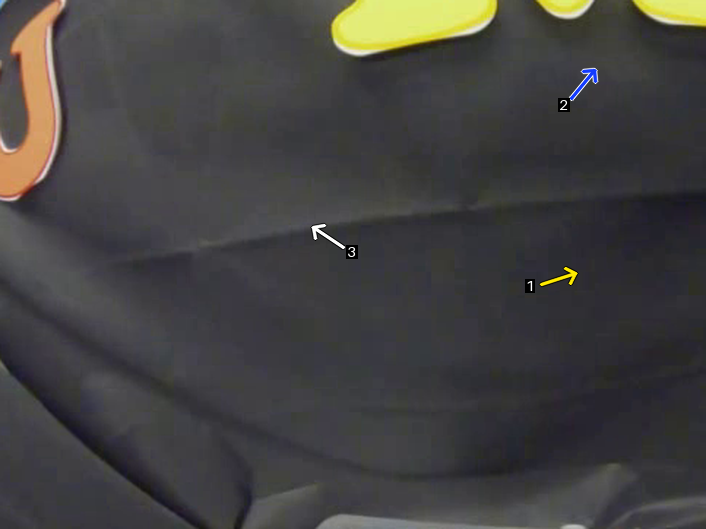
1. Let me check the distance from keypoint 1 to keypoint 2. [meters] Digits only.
0.170
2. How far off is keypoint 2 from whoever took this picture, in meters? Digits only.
0.246
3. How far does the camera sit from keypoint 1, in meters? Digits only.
0.313
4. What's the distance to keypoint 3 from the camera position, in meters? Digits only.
0.370
